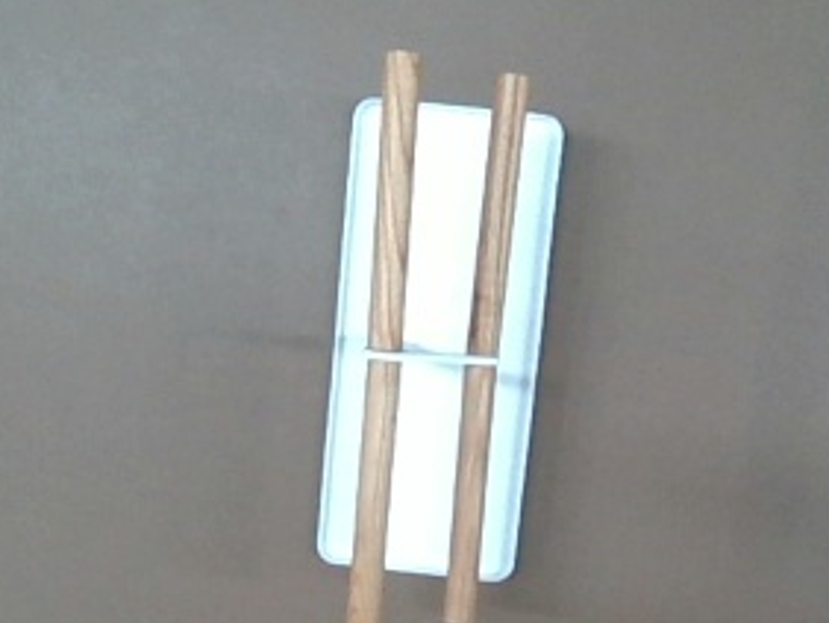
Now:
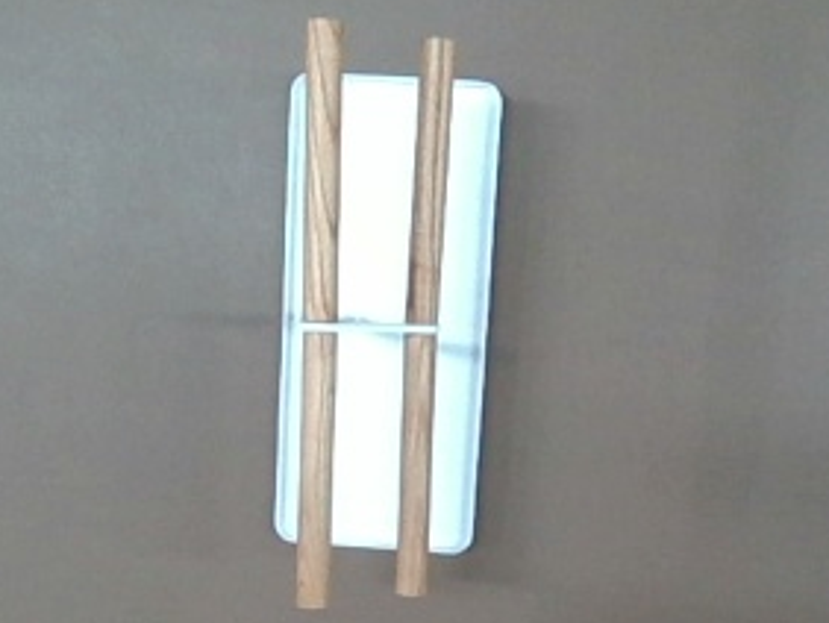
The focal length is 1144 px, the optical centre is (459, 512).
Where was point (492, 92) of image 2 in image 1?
[554, 125]
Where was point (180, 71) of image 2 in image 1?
[243, 91]
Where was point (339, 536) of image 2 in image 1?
[391, 562]
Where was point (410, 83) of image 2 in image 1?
[480, 115]
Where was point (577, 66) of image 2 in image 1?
[639, 102]
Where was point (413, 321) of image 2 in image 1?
[474, 353]
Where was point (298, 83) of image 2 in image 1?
[363, 109]
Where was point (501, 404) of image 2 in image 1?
[547, 434]
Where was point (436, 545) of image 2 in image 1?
[484, 573]
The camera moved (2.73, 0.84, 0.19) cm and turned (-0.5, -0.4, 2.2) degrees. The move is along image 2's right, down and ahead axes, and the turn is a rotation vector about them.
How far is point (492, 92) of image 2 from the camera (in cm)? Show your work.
In image 1: (554, 125)
Lens distortion: small
Without the rotation = (554, 125) rotated by (0.5, 0.4, -2.2) degrees = (547, 110)
Disparity in x = 547 - 492 = 55 px
Pixels from centre = 547 - 459 = 88 px
Depth = (focal length × move right - pixels from centre × move ahead) / disparity = (1144 × 2.73 - 88 × 0.19) / 55 = (3123.12 - 16.72) / 55 = 3106.4 / 55 = 56.5 cm
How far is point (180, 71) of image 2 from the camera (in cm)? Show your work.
In image 1: (243, 91)
Lens distortion: small
Without the rotation = (243, 91) rotated by (0.5, 0.4, -2.2) degrees = (234, 89)
Disparity in x = 234 - 180 = 54 px
Pixels from centre = 234 - 459 = -225 px
Depth = (focal length × move right - pixels from centre × move ahead) / disparity = (1144 × 2.73 - (-225) × 0.19) / 54 = (3123.12 - (-42.75)) / 54 = 3165.87 / 54 = 58.6 cm
